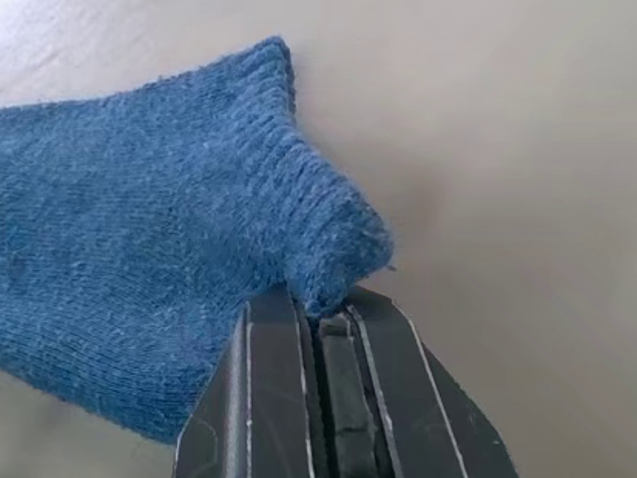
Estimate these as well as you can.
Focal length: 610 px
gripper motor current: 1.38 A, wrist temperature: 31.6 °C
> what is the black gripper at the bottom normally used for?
it's used for grabbing and holding things.
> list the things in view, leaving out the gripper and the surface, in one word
fabric
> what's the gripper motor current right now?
1.38 A
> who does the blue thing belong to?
i can't tell who owns it from the photo.
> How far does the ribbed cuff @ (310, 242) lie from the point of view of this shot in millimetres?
Roughly 89 mm from the viewpoint.
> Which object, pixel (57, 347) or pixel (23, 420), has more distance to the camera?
Probably pixel (23, 420).
